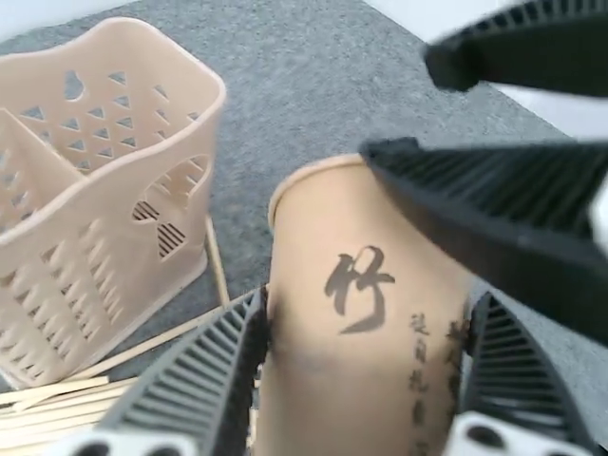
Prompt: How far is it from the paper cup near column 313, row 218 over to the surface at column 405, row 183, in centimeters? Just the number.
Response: 3.3

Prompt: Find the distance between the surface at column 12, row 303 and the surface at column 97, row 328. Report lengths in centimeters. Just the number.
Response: 8.0

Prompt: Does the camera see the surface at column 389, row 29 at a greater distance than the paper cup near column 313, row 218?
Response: Yes.

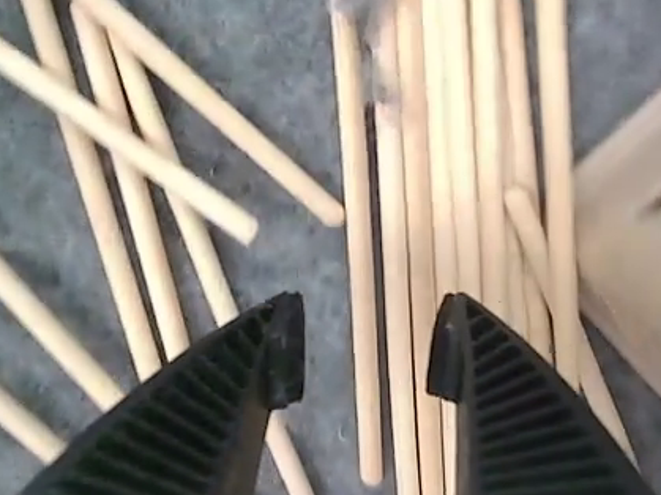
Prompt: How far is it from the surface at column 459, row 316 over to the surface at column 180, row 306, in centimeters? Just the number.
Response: 7.2

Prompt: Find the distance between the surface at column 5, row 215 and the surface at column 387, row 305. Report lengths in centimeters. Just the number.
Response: 8.7

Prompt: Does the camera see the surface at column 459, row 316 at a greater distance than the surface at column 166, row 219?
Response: No.

